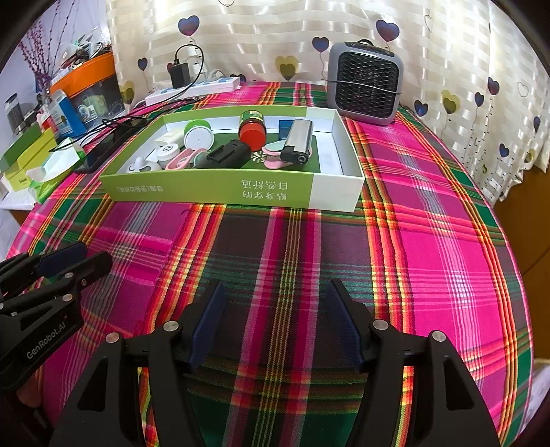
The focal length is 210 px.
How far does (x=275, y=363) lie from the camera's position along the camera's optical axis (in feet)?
0.317

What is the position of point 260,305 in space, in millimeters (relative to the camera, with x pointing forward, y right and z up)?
(119, -8, -44)

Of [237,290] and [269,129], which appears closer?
[237,290]

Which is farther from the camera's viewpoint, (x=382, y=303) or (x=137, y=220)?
(x=137, y=220)

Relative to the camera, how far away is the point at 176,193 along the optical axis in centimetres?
16.2

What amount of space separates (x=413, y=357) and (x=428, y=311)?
73 mm

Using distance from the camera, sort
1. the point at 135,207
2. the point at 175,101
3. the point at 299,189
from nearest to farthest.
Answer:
the point at 299,189, the point at 135,207, the point at 175,101

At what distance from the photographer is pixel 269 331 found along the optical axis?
0.108 meters

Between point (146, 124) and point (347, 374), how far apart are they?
0.453 meters

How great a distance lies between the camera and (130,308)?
112 millimetres

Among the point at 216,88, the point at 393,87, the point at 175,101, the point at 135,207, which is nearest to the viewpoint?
the point at 135,207

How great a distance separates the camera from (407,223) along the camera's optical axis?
6.08 inches

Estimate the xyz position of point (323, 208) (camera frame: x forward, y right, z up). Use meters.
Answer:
(0.160, 0.039, 0.017)

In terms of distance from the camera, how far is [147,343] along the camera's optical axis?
63 millimetres

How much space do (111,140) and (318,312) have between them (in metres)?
0.414

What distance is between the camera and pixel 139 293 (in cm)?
12.0

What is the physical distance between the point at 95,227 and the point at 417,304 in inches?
11.25

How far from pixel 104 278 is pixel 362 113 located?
0.376m

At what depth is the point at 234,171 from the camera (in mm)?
140

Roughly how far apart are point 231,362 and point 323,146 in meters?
0.224

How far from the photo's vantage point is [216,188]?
15.4cm

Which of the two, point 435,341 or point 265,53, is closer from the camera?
point 435,341

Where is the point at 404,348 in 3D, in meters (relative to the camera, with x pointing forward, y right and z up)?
(0.057, 0.047, -0.042)
